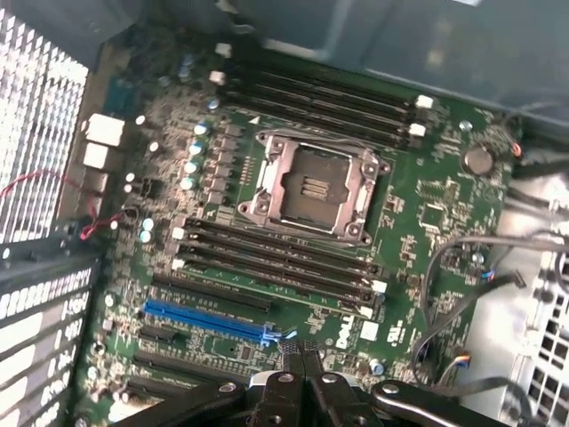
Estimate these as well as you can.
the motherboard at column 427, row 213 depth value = 269 millimeters
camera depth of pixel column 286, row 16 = 222 millimeters
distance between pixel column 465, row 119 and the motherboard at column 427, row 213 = 79 millimeters
